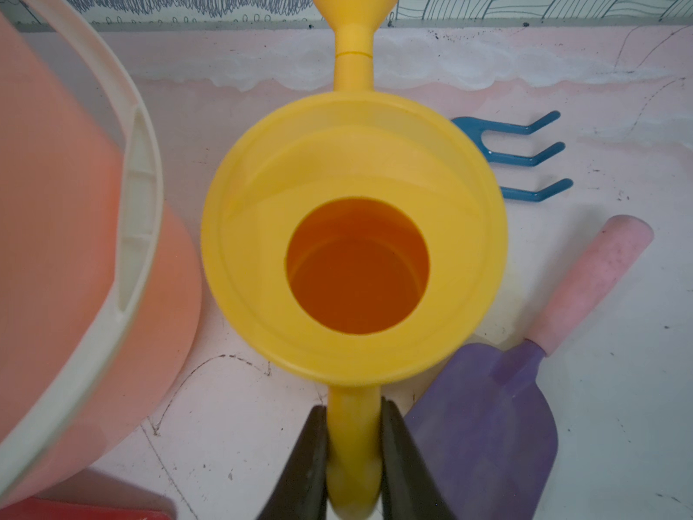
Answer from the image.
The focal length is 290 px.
If the only one of the pink handle at (x=624, y=237) and the yellow handle at (x=355, y=461) left unmoved is the one nearest the lens, is the yellow handle at (x=355, y=461) left unmoved? Answer: yes
Looking at this photo, which side of the pink handle at (x=624, y=237) holds the yellow handle at (x=355, y=461), right or left? Answer: left
Which of the yellow handle at (x=355, y=461) or the pink handle at (x=624, y=237) could the wrist camera touch with a longer straight move? Answer: the pink handle
If this shot were printed on clear film and looked at from the back, would the yellow handle at (x=355, y=461) appear on the right or left of the pink handle at (x=624, y=237)? Answer: right
Zoomed in at the top of this image and scrolling down, which of the yellow handle at (x=355, y=461) or the pink handle at (x=624, y=237) comes into view first? Answer: the pink handle
